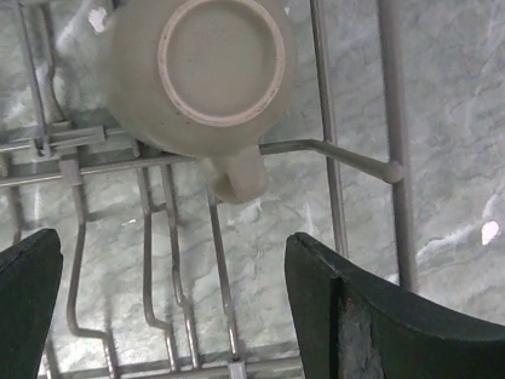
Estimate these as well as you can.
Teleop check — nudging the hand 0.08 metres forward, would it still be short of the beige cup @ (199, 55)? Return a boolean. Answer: False
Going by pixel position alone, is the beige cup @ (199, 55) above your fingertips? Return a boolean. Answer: True
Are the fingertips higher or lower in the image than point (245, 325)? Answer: Higher
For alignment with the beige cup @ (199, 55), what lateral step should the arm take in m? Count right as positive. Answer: +0.005
